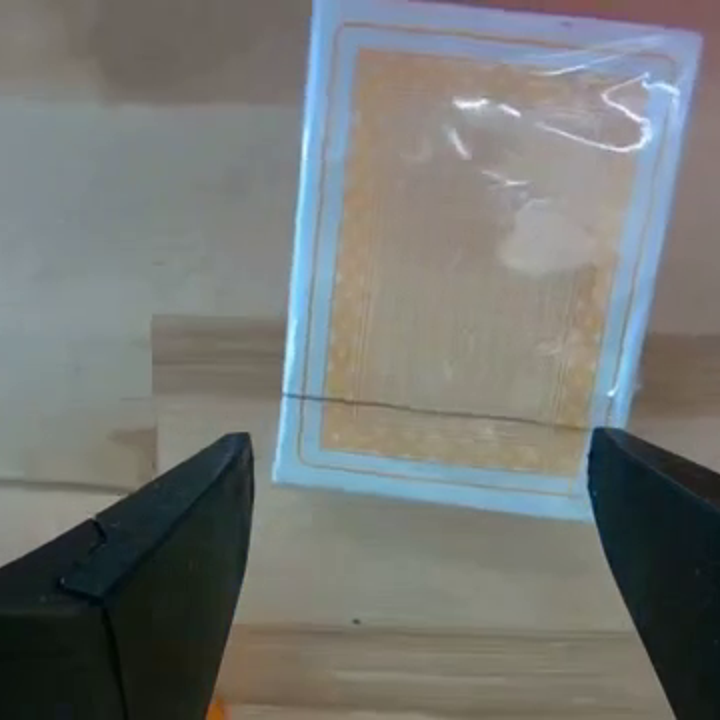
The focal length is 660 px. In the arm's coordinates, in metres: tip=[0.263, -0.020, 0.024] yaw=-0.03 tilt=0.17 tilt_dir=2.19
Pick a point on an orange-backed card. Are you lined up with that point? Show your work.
Orange-backed card: pixel (477, 271)
Where the gripper would land: (440, 428)
Gap right in the image ≈ 0.006 m
Gap up in the image ≈ 0.031 m
Image right, in the arm's axes = (cos(yaw), sin(yaw)) = (cos(-0.03), sin(-0.03)) = (1.000, -0.030)
Image up, in the arm's axes = (-sin(yaw), cos(yaw)) = (0.030, 1.000)
Move = gap right × image right + gap up × image up = 0.006 × (1.000, -0.030) + 0.031 × (0.030, 1.000) = (0.007, 0.031) m
Goal = tip + move = (0.263, -0.020) + (0.007, 0.031) = (0.270, 0.011) m
Distance to move = √(0.007² + 0.031²) = 0.032 m
Lined up (within 0.02 m)? 0.032 ≥ 0.02, so no
